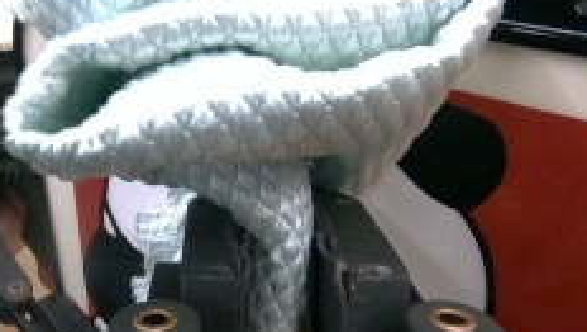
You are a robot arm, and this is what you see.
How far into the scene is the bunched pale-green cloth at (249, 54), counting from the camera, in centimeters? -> About 7.7 centimeters from the camera.
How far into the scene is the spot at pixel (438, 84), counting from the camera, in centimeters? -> About 7.8 centimeters from the camera.
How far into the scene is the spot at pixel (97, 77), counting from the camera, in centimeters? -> About 7.8 centimeters from the camera.
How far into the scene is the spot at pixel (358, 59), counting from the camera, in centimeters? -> About 7.8 centimeters from the camera.
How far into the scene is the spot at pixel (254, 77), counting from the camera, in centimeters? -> About 7.4 centimeters from the camera.
